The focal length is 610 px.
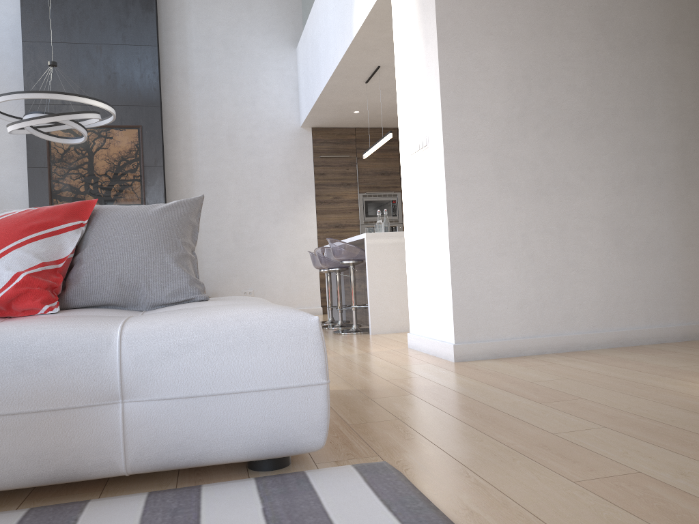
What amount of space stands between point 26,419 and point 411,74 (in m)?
3.05

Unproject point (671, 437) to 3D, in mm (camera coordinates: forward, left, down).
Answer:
(1705, -906, 495)

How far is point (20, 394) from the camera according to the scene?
4.52ft

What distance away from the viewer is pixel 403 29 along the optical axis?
389 cm

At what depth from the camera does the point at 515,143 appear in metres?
3.44

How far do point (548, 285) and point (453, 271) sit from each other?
0.58m

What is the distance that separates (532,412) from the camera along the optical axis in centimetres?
208

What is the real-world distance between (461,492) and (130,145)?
6.78 metres

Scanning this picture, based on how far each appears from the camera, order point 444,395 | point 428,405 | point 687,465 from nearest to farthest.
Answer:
point 687,465 < point 428,405 < point 444,395

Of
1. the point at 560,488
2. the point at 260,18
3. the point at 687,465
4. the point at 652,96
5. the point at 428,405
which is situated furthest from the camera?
the point at 260,18

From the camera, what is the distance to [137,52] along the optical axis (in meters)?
7.28

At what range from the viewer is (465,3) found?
11.1 ft

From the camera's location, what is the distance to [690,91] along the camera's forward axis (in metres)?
3.72

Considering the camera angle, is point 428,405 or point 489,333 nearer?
point 428,405

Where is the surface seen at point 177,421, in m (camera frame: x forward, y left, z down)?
(1.46, 0.41, 0.38)

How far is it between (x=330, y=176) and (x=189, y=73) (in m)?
2.22

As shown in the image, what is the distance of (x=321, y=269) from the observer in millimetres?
6384

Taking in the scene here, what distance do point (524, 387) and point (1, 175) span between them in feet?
22.7

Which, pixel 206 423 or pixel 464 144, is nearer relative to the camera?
pixel 206 423

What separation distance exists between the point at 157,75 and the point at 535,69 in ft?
17.3

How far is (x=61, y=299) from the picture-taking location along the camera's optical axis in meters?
2.04

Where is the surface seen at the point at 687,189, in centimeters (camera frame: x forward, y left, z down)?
(369, -206, -44)
